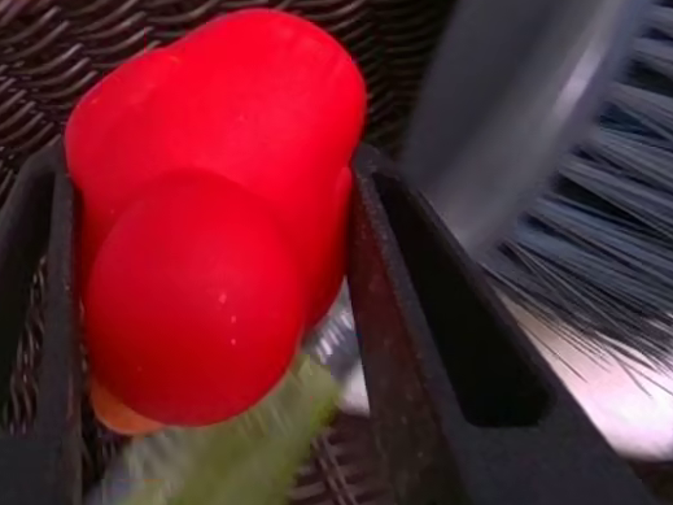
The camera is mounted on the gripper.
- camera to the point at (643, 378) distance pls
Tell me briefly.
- 22.1 cm, roughly.
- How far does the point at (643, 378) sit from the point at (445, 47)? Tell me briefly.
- Somewhere around 9.5 cm.
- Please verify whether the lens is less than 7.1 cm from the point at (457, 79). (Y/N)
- N
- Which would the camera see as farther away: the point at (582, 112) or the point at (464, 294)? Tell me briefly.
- The point at (582, 112) sits farther back.
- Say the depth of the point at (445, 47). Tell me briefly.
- The camera is 18.1 cm from the point at (445, 47).
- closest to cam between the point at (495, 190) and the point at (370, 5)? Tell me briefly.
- The point at (495, 190).
